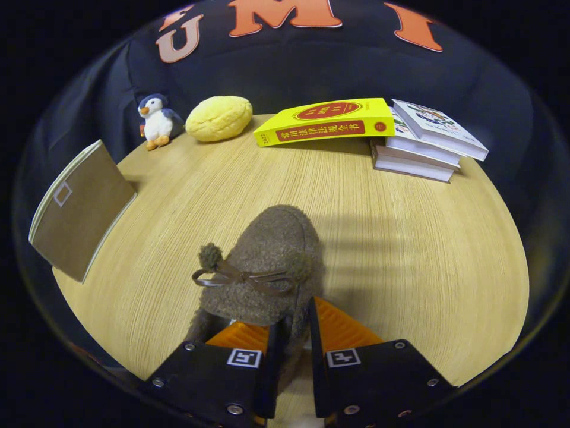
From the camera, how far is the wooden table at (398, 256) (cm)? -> 18.8 centimeters
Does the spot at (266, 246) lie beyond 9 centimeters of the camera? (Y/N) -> Y
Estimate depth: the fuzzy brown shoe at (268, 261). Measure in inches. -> 5.6 inches
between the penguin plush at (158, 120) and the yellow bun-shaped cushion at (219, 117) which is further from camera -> the penguin plush
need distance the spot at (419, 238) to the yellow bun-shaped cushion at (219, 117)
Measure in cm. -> 46.1 centimeters
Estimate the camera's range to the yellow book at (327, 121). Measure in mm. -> 293 millimeters
